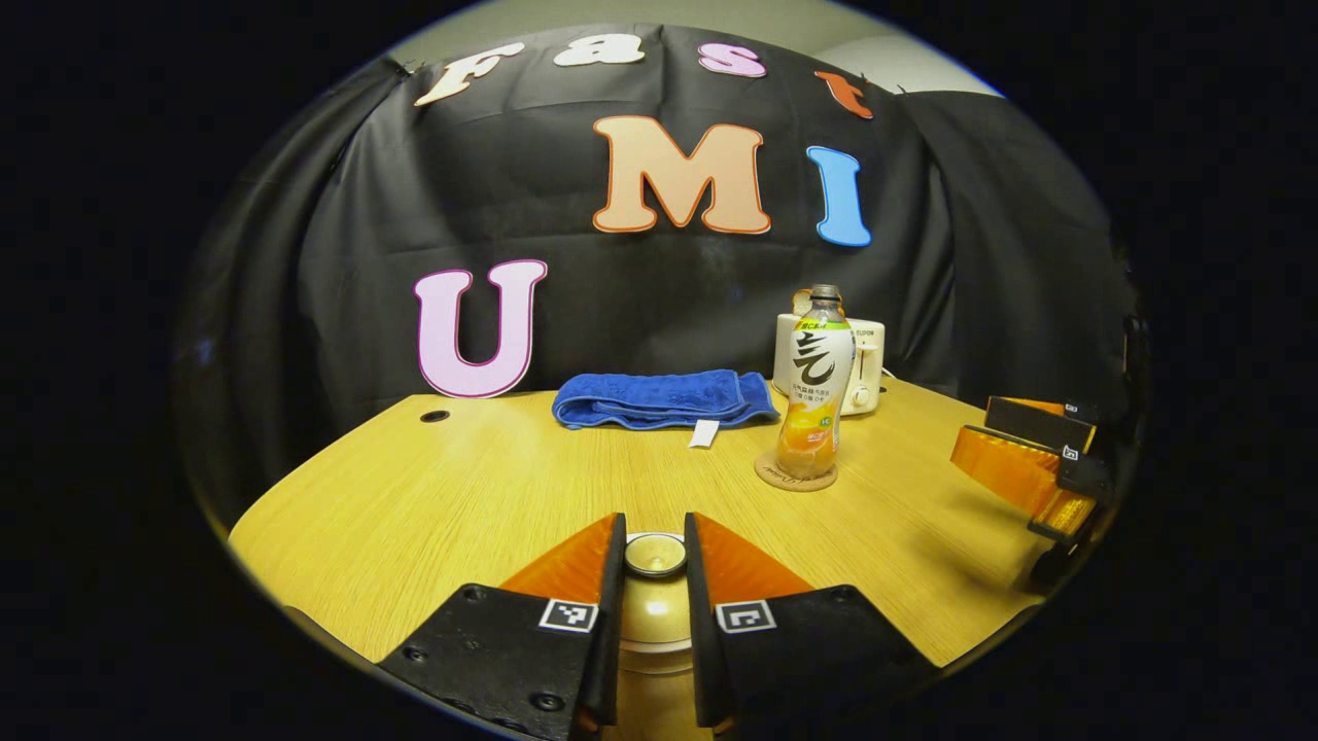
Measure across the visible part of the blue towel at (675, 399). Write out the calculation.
True size ≈ 35.0 cm
Edges: (553, 403), (768, 397)
Size in pixels = √((768 − 553)² + (403 − 397)²) = 215 px
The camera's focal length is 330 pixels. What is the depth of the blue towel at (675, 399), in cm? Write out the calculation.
Distance from the camera = focal length × true size ÷ size in pixels = 330 × 35.0 ÷ 215 = 53.7 cm
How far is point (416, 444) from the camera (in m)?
0.371
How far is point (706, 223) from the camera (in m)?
0.642
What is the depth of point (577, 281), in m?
0.660
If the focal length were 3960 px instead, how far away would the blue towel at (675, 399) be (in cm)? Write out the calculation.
Distance from the camera = focal length × true size ÷ size in pixels = 3960 × 35.0 ÷ 215 = 644.7 cm
